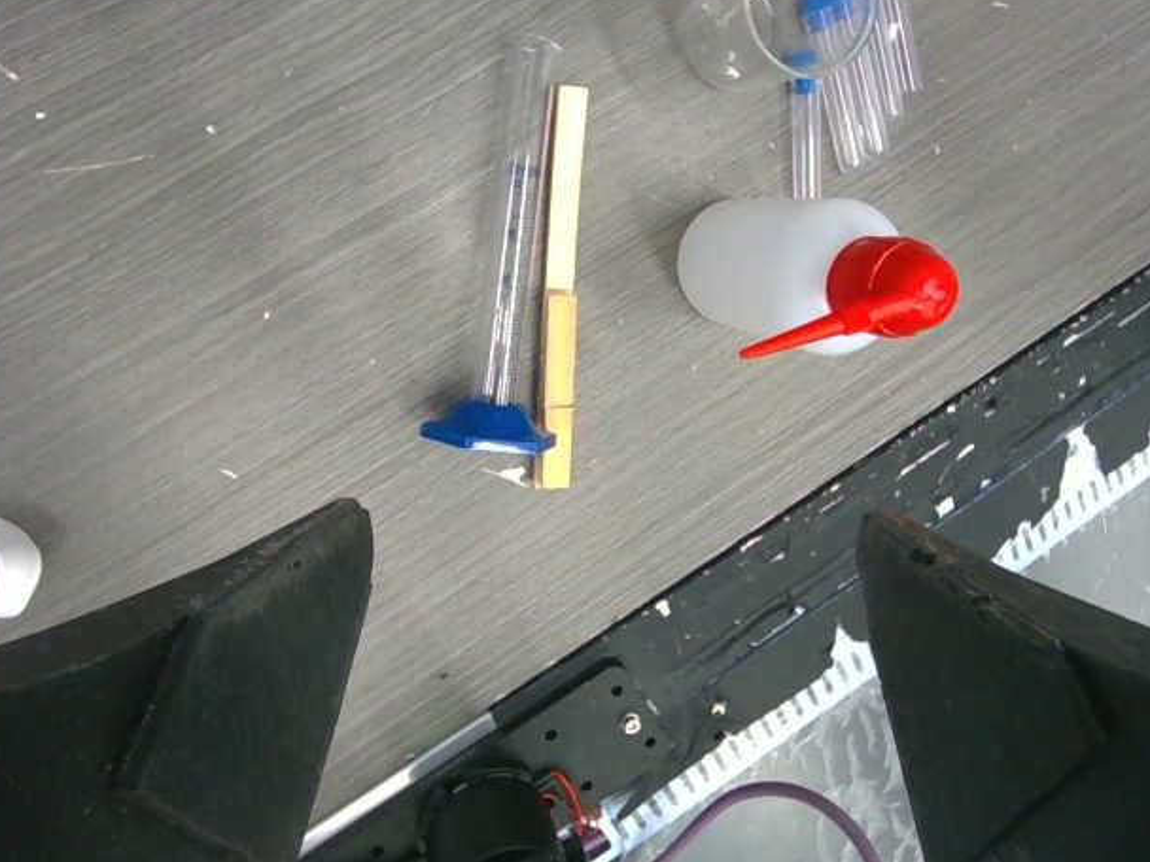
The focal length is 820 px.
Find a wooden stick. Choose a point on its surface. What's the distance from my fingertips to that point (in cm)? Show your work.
Where the fingertips would meet: pixel (611, 515), depth ≈ 14.9 cm
Wooden stick: pixel (551, 477), depth ≈ 37.2 cm
Forward = object depth − fingertip depth = 37.2 − 14.9 = 22.3 cm
Right of the fingertips ≈ -3.1 cm
Down from the fingertips ≈ 0.9 cm
Distance = √(forward² + right² + down²) = √(22.3² + (-3.1)² + 0.9²) = 22.5 cm
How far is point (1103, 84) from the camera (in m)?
0.438
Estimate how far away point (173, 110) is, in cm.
30.5
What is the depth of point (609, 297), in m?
0.378
